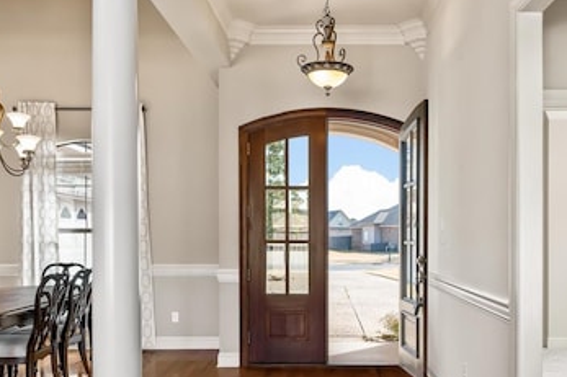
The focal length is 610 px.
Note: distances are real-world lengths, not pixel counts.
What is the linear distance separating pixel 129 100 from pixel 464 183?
2.18m

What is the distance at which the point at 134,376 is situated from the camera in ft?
9.93

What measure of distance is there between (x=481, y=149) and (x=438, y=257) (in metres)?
1.46

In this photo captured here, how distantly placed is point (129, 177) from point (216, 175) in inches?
140

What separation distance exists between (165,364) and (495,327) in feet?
11.9

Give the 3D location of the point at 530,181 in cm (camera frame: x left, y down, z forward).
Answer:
(-119, -3, 286)

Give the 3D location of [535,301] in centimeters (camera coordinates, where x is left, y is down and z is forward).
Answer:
(-120, 54, 281)

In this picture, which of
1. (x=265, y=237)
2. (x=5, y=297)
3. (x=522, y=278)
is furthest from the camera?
(x=265, y=237)

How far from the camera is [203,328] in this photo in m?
6.60

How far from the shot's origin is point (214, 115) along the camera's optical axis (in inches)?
261

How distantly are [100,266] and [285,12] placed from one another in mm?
3155

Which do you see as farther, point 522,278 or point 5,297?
point 5,297

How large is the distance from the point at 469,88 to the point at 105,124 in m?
2.26

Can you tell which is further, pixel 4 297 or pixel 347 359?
pixel 347 359

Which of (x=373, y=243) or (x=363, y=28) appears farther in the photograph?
(x=373, y=243)

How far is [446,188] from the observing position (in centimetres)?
455

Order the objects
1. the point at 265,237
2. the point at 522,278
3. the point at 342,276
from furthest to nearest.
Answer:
the point at 342,276 > the point at 265,237 > the point at 522,278

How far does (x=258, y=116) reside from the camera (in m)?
5.85

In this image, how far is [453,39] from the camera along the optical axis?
14.3 feet

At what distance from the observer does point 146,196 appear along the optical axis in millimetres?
6562

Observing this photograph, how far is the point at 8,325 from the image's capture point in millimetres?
4316

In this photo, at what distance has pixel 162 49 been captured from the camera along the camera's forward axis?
6.71 m

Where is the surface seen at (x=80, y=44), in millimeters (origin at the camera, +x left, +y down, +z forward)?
(2170, -1542, 6792)
